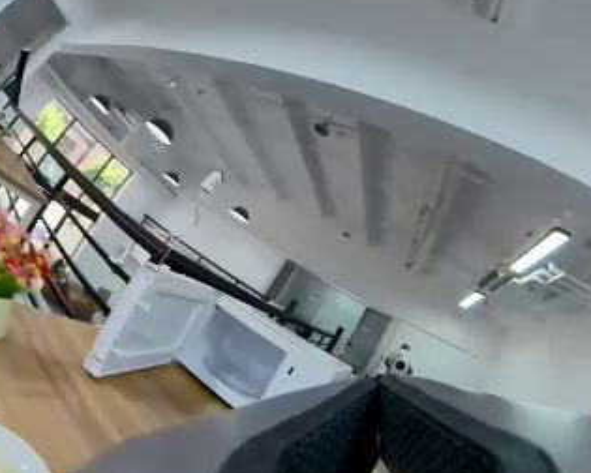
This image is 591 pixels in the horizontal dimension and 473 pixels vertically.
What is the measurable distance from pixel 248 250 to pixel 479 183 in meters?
5.38

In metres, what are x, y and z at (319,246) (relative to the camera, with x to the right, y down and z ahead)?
(0.578, 0.252, 6.864)

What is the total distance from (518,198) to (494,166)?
223.2 centimetres

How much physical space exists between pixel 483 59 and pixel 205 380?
6.839 feet

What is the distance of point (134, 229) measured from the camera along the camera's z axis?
4.567 ft

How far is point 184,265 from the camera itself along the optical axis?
1408mm

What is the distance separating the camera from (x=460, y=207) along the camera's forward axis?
3.57 m

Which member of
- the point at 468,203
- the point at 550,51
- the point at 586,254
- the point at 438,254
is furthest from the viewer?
the point at 438,254

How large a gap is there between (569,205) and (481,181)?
2154mm

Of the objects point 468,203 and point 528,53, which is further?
point 468,203

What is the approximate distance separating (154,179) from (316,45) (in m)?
6.90

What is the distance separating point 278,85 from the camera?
1.71 meters

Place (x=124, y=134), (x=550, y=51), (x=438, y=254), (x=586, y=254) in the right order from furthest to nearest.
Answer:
1. (x=124, y=134)
2. (x=438, y=254)
3. (x=586, y=254)
4. (x=550, y=51)

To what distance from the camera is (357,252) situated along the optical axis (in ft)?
21.75

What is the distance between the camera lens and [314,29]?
1768mm

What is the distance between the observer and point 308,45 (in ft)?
5.47

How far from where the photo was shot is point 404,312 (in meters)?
5.86

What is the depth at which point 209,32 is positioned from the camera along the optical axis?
210.5cm

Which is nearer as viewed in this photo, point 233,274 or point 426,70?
point 426,70

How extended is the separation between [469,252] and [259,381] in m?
4.66

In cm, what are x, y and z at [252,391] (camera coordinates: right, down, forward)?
(-13.3, 42.3, 74.7)

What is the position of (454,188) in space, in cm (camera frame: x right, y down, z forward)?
(201.2, -63.1, 320.7)

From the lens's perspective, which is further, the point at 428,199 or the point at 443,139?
the point at 428,199
